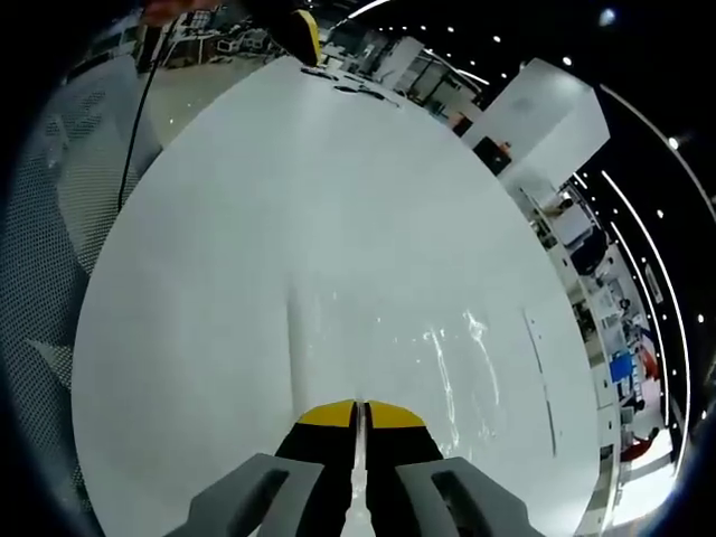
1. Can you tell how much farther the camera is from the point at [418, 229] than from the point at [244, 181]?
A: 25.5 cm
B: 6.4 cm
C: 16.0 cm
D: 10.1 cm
D
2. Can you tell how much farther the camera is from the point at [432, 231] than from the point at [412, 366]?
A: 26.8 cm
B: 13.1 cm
B
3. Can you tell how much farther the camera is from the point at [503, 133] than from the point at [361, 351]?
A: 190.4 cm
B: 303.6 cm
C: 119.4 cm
A
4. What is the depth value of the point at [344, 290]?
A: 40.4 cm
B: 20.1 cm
B
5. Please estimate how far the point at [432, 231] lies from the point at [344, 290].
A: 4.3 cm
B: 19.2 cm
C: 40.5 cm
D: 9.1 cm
B
